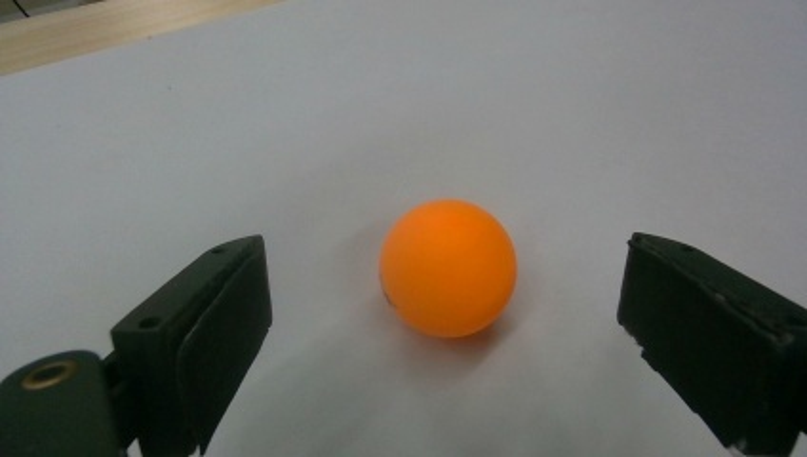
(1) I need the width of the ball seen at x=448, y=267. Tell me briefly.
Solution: To grasp the ball seen at x=448, y=267, the gripper must open about 3.8 centimetres.
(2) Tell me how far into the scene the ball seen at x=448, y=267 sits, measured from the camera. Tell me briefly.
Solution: The ball seen at x=448, y=267 sits 10.7 centimetres from the camera.
